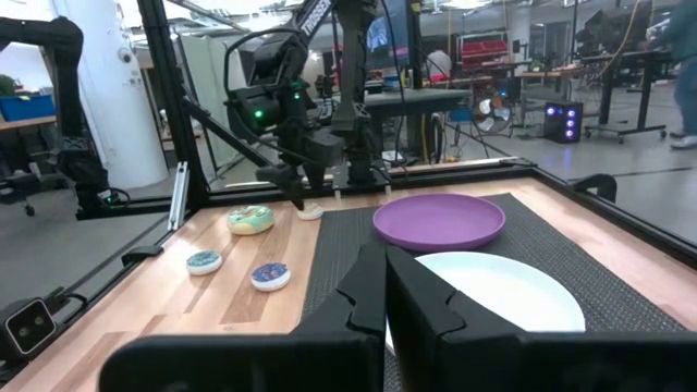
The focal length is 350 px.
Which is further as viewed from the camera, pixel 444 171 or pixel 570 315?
pixel 444 171

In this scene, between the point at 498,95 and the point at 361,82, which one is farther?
the point at 498,95

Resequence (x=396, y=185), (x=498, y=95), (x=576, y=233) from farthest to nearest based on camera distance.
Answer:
(x=498, y=95) > (x=396, y=185) > (x=576, y=233)

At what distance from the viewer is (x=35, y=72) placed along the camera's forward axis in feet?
10.55

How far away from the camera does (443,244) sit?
0.45m

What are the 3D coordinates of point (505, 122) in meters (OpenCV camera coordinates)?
(1.667, -0.812, 3.740)

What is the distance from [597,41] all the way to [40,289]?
202.54 inches

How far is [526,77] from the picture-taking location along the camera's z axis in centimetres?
383.0

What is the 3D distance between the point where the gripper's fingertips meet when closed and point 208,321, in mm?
355

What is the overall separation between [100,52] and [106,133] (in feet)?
2.38

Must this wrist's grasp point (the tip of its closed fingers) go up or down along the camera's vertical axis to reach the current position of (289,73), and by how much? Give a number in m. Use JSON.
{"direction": "up", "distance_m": 0.209}

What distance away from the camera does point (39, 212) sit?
3.63 metres

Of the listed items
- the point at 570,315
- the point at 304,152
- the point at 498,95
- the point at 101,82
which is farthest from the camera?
the point at 498,95

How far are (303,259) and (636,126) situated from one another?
436.1 cm

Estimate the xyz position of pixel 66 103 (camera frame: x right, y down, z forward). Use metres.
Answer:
(-0.558, -0.187, 0.690)

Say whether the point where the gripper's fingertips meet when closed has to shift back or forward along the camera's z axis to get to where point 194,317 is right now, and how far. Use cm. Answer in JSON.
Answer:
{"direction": "forward", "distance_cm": 29.7}

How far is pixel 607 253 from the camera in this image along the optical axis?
441mm

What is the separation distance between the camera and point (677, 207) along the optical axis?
2.13m

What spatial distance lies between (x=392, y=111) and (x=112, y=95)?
321.5 centimetres

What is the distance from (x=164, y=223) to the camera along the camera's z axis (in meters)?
0.70

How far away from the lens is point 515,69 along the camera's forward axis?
3720mm

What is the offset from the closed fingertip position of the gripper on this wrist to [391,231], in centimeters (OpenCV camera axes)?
(5.5, 3.2, 44.1)

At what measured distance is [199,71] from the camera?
354.8cm

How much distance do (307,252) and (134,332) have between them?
237mm

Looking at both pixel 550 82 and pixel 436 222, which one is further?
pixel 550 82

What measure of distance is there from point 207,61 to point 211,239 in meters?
3.50

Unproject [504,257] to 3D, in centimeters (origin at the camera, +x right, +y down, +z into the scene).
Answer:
(18.3, 6.9, 41.3)
